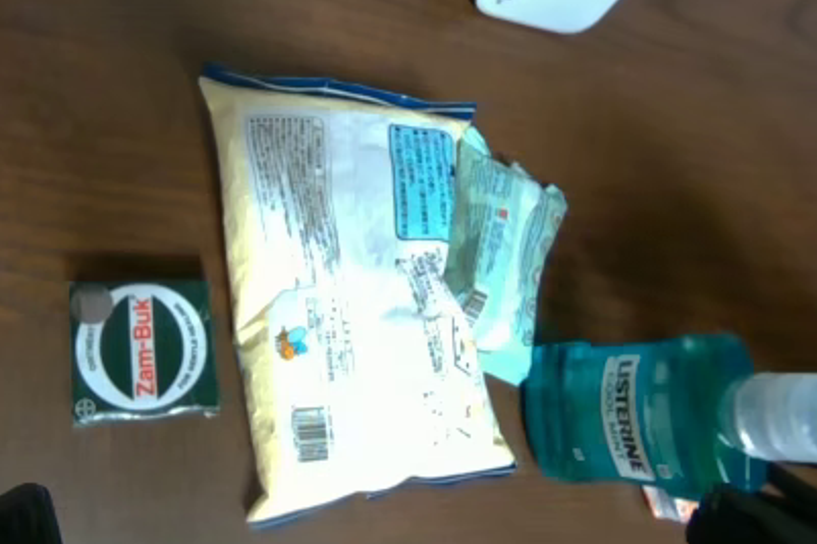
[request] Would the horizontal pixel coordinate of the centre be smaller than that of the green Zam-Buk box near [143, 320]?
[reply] no
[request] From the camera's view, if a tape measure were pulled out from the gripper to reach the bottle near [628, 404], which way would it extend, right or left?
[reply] right
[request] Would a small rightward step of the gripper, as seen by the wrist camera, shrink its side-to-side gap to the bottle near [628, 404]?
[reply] yes
